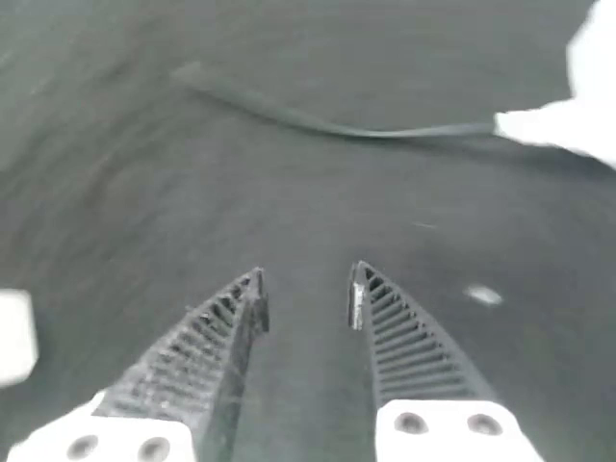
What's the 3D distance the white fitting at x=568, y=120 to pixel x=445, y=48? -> Approx. 5.6 cm.
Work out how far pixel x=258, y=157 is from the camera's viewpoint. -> Approx. 17.6 cm.
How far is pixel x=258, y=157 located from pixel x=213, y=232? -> Approx. 3.5 cm.
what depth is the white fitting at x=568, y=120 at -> Approx. 16.0 cm.
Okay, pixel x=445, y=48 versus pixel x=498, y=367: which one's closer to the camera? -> Pixel x=498, y=367.
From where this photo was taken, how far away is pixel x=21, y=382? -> Approx. 16.2 cm.
